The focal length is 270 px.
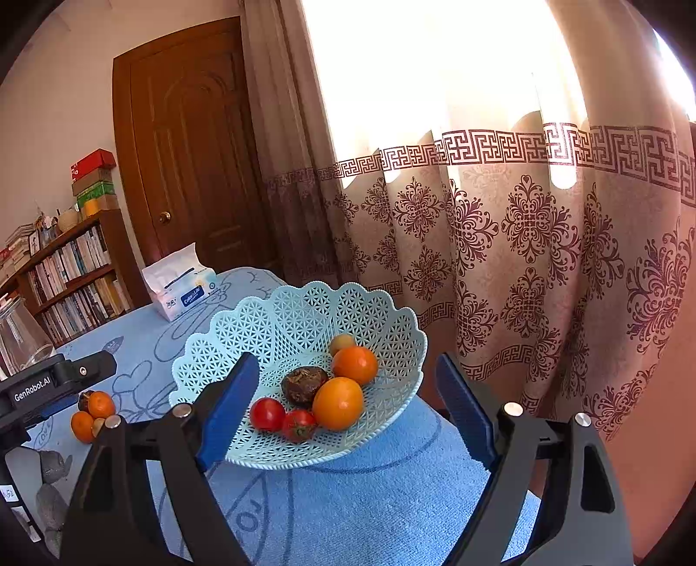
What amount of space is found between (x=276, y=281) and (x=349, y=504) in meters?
0.42

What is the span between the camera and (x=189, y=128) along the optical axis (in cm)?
106.0

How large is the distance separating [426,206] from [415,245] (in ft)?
0.32

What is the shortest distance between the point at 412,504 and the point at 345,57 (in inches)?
35.84

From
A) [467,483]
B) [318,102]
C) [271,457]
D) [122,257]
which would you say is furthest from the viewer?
[122,257]

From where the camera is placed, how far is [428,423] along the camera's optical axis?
0.17 meters

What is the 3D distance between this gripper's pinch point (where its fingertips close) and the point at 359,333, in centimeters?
14.3

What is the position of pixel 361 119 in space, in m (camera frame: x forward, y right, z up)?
(0.657, 0.047, 0.471)

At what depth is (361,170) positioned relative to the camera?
0.71m

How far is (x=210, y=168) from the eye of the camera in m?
1.19

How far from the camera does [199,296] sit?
0.45 metres

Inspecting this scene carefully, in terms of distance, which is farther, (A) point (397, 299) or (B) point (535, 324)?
(A) point (397, 299)

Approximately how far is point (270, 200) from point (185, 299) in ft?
2.65

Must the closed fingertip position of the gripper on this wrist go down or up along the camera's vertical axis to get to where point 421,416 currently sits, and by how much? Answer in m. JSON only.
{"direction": "down", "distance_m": 0.063}

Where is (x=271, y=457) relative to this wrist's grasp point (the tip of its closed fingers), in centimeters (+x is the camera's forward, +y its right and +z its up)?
(1.8, -5.0, -7.8)

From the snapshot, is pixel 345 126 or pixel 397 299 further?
pixel 397 299

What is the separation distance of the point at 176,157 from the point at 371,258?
1.17m

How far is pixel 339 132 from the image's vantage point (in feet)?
2.23

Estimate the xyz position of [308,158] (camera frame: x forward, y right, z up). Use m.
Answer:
(0.959, -0.144, 0.495)

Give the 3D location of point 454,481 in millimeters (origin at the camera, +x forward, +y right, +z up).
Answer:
(122, 67, -121)

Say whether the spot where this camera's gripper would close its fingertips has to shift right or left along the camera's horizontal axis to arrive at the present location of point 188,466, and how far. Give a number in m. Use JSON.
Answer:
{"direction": "left", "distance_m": 0.040}

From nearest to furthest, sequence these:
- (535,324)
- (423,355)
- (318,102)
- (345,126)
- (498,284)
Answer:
(423,355), (498,284), (535,324), (345,126), (318,102)

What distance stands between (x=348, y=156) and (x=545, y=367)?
69.7 centimetres

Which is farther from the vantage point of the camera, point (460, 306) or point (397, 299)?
point (397, 299)

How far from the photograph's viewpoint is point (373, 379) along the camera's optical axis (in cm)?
21.3

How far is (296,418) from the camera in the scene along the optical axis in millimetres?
174

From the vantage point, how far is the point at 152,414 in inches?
8.23
